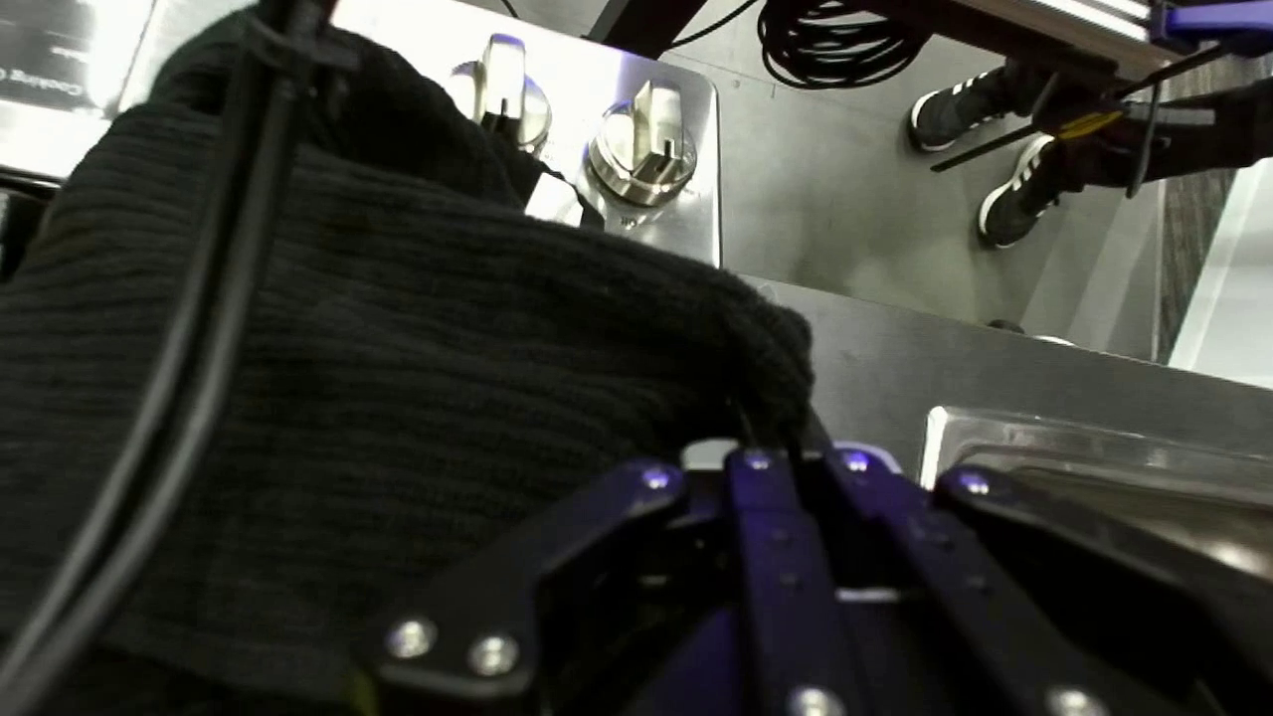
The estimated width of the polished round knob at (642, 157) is 1.8 in.
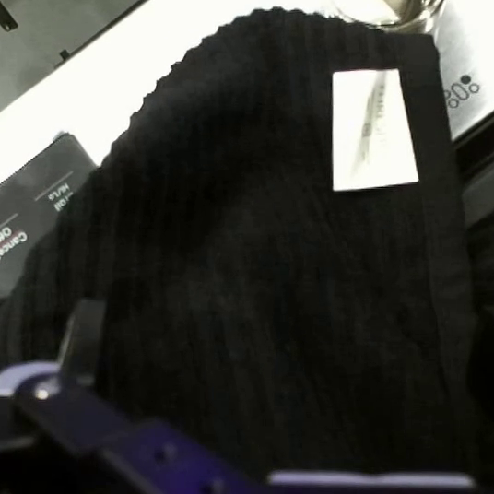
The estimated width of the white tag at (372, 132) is 1.0 in.
